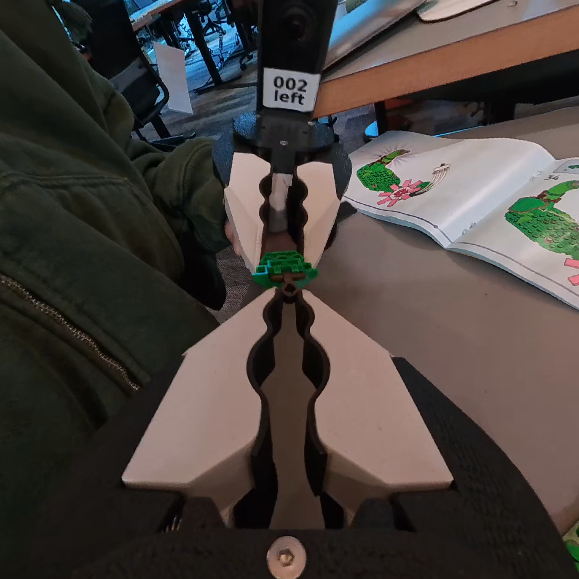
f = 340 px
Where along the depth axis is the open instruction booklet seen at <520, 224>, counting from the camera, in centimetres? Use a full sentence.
The range from the camera to the open instruction booklet seen at <520, 224> is 24.6 cm.
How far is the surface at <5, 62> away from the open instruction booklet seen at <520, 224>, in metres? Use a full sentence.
The direct distance between the surface at <5, 62> and the open instruction booklet seen at <520, 224> works out to 0.344 m.
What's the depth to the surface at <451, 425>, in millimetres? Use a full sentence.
Relative to the camera, the surface at <451, 425> sits at a depth of 72 mm.
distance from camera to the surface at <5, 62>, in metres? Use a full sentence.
Seen from the camera, the surface at <5, 62> lies at a depth of 0.216 m.
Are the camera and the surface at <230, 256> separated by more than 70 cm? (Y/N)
Y
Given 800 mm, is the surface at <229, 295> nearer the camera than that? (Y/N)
N
